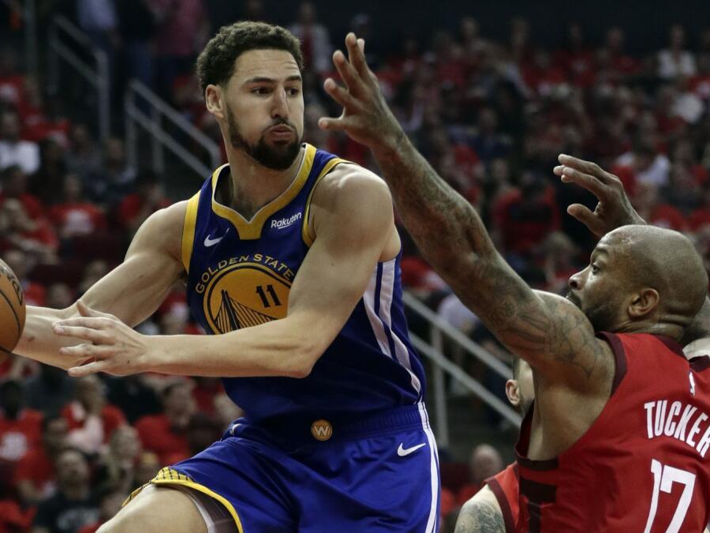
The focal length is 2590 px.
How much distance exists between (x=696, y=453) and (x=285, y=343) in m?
1.21

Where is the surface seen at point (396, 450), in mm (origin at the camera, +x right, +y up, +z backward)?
(132, -585, -8243)

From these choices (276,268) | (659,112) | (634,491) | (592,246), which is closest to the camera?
(634,491)

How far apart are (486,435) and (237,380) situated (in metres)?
13.4

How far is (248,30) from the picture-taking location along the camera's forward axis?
27.3 feet

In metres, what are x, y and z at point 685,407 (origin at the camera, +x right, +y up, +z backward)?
(0.88, -0.38, -6.92)

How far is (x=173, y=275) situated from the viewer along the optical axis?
28.8ft

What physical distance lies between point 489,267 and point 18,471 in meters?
10.6

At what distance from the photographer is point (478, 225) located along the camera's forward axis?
6.44 meters

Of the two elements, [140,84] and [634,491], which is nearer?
[634,491]

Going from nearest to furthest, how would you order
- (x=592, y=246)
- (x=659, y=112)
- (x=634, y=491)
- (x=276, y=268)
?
(x=634, y=491), (x=276, y=268), (x=592, y=246), (x=659, y=112)

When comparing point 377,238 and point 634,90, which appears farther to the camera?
point 634,90

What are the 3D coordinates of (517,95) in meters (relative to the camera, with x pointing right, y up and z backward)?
(2.00, 2.10, -31.98)

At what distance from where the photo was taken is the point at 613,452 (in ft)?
22.0

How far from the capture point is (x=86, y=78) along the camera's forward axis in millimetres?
28041

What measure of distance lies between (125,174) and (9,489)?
8222 mm

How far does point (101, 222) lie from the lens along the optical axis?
22203mm

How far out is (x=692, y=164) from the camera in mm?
29687

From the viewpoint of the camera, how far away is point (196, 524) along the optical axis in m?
7.90

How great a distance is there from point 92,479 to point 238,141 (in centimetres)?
861

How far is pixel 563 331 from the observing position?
6610mm

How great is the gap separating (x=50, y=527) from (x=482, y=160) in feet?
45.7

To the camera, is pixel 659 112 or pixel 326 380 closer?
pixel 326 380
